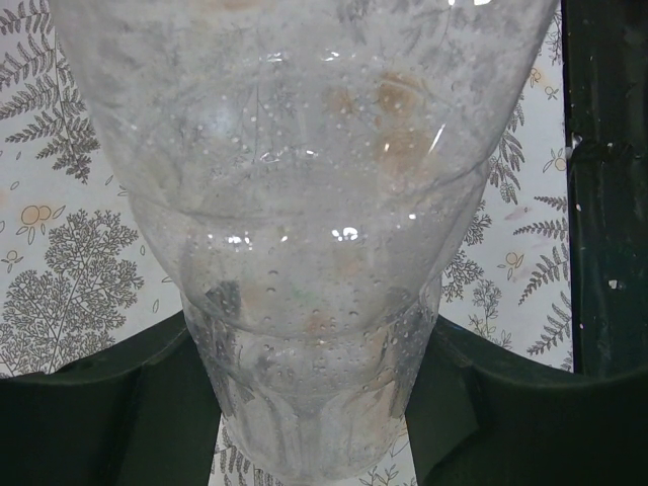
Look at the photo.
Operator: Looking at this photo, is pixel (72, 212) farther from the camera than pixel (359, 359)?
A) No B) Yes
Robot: B) Yes
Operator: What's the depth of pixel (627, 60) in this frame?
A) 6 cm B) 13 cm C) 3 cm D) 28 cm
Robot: D) 28 cm
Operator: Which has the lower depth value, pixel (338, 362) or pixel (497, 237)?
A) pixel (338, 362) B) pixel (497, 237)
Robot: A) pixel (338, 362)
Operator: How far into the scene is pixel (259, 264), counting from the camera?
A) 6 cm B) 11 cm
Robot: A) 6 cm
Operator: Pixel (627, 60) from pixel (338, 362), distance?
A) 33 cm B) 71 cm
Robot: A) 33 cm
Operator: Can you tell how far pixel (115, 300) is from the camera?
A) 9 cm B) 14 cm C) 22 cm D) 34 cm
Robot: C) 22 cm
